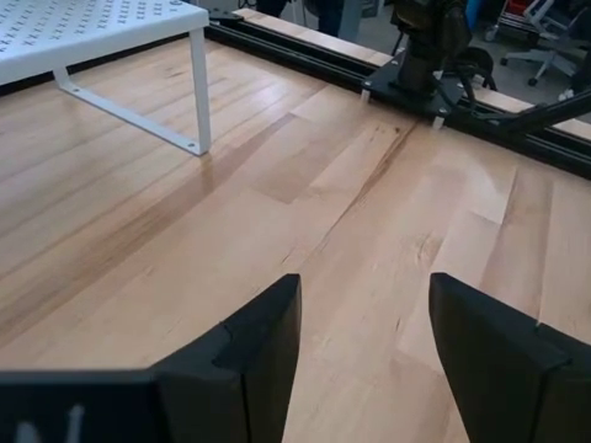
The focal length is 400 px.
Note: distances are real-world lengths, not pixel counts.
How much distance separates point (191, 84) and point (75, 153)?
0.196 meters

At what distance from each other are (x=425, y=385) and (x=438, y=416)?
0.021 metres

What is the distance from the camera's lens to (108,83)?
20.62 inches

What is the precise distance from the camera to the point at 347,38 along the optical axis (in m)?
2.215

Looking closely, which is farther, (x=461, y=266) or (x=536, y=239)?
(x=536, y=239)

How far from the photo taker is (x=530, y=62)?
343.8 centimetres

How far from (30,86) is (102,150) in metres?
0.168

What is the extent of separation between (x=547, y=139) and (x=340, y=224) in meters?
0.358

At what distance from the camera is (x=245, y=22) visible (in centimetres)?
70.6

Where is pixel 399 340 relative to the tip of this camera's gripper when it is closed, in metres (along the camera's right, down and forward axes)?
(0.055, 0.065, 0.173)

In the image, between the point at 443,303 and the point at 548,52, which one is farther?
the point at 548,52

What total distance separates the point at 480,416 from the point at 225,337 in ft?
0.170

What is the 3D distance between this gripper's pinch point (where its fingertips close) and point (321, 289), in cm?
20.4

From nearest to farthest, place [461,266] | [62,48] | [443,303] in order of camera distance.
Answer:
[443,303] → [62,48] → [461,266]

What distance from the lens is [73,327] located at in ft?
0.882

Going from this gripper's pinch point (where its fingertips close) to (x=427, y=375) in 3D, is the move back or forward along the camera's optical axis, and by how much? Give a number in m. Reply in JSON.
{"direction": "forward", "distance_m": 0.154}

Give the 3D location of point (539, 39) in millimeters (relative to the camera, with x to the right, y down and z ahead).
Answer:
(2235, -1664, 3440)

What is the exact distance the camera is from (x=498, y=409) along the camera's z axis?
2.67 inches

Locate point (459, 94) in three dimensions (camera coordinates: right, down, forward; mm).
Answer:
(237, -184, 554)

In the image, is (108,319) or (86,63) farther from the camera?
(86,63)

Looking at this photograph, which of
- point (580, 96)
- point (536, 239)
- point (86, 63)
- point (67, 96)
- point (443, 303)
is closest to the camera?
point (443, 303)

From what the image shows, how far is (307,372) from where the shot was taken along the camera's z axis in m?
0.258

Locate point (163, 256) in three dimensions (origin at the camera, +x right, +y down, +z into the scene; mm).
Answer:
(-102, 28, 321)

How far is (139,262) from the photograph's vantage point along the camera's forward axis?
315 mm

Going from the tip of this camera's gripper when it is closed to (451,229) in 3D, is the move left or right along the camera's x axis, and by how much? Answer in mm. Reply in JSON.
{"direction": "right", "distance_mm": 133}

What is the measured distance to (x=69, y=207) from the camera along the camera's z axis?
0.353 metres
